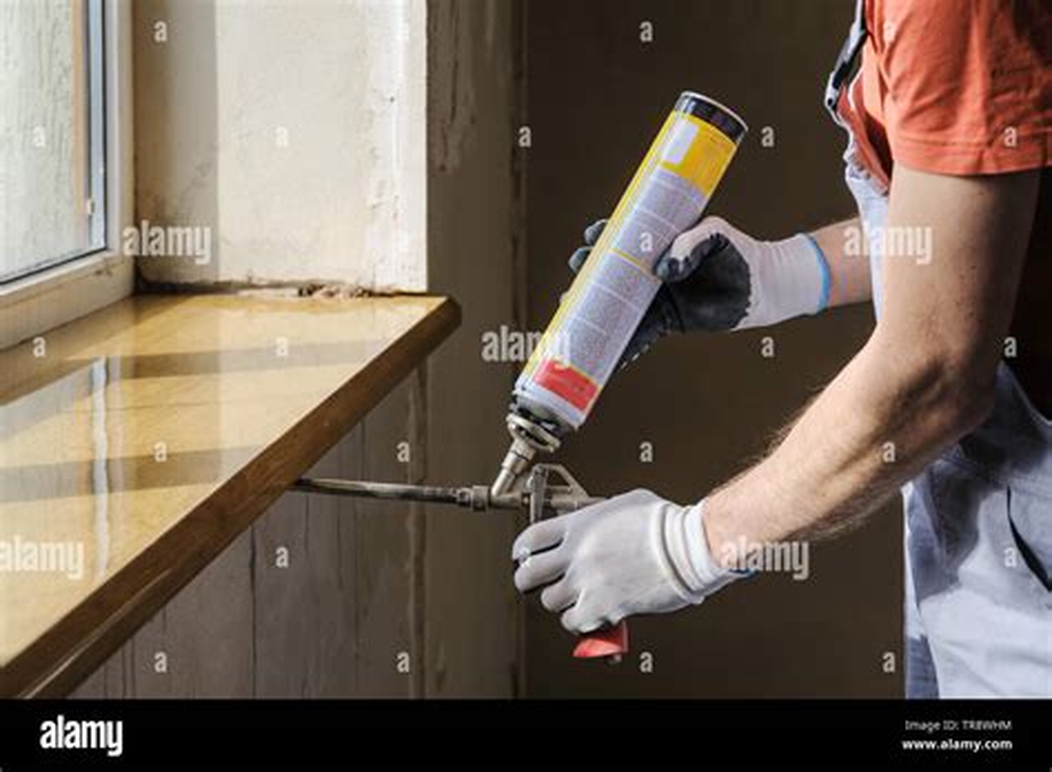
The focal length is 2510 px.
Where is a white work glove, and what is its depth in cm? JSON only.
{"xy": [726, 282], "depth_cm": 214.2}
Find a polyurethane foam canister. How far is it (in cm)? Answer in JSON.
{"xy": [629, 260], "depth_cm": 188.0}
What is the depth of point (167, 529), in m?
1.513
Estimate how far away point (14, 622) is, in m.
1.379
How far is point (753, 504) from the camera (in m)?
1.768
